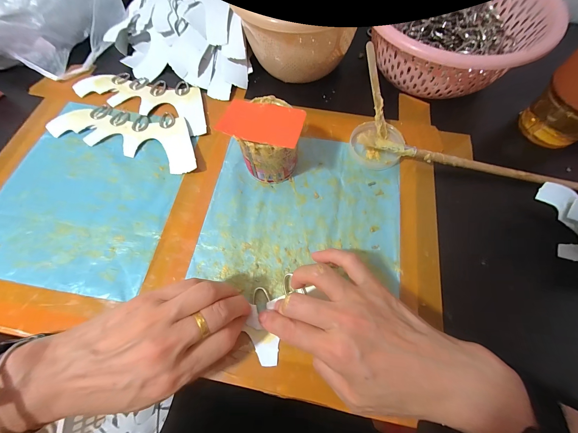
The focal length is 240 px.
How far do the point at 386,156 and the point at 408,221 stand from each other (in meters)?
0.09

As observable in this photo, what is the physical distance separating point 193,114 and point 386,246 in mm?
305

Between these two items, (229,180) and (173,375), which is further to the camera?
(229,180)

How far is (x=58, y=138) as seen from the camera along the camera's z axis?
33.2 cm

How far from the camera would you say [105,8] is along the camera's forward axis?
1.267 feet

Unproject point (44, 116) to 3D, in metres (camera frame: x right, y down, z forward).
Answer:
(-0.350, -0.142, 0.347)

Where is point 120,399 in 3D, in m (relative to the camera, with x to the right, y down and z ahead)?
(-0.113, 0.123, 0.163)

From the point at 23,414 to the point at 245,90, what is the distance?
15.31 inches

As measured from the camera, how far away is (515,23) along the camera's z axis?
329 mm

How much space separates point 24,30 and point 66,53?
0.151 ft

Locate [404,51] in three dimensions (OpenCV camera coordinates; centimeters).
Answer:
(14.0, -20.0, 29.4)

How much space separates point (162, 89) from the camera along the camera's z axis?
14.34 inches

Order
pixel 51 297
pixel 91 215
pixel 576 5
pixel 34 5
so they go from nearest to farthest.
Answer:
pixel 51 297, pixel 91 215, pixel 34 5, pixel 576 5

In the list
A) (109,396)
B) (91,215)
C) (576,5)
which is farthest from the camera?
(576,5)

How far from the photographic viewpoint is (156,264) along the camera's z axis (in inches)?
10.35

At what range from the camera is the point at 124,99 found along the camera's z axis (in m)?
0.36

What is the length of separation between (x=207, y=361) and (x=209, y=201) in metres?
0.17

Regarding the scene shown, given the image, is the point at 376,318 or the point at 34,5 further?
the point at 34,5

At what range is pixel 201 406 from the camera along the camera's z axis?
0.43 m

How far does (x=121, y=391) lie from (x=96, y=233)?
0.19 m

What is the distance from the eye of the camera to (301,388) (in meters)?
0.22

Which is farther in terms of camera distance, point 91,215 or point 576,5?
point 576,5

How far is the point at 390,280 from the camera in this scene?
0.821ft
